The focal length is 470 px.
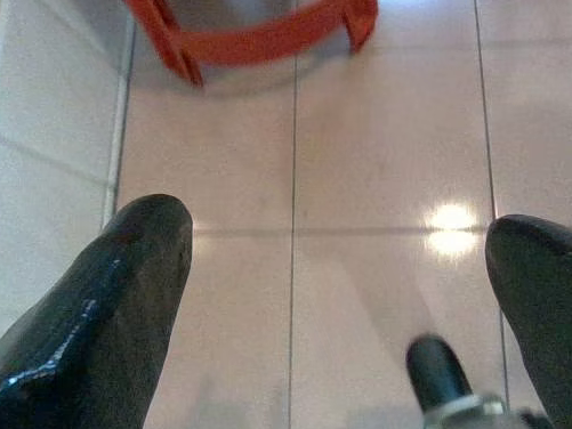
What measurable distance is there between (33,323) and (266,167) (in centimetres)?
65.6

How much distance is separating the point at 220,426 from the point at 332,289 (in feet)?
0.801

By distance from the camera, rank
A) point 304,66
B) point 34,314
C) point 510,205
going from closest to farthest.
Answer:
point 34,314 < point 510,205 < point 304,66

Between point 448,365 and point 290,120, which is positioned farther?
point 290,120

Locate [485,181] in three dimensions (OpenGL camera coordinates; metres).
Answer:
(0.284, 0.046, -0.643)

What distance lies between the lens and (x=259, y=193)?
0.708 meters

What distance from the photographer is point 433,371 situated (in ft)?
1.934

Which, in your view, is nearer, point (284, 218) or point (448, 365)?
point (448, 365)

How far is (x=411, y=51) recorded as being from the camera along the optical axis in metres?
0.697

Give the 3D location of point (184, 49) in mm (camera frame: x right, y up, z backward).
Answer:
(-150, 245, -690)

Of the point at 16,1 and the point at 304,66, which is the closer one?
the point at 16,1

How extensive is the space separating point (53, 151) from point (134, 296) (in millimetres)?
597

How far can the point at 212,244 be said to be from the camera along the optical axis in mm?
709

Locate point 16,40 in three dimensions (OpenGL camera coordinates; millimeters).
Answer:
(-305, 198, -535)

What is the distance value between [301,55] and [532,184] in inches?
15.74

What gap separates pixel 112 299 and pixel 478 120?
2.246ft

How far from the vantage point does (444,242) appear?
642 millimetres

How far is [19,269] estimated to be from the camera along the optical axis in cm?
53.9

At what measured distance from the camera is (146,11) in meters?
0.616

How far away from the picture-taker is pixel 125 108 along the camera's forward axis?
0.770m

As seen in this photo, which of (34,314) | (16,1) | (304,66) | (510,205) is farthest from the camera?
(304,66)

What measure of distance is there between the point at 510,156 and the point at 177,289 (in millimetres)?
651

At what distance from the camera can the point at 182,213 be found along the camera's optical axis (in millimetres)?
99
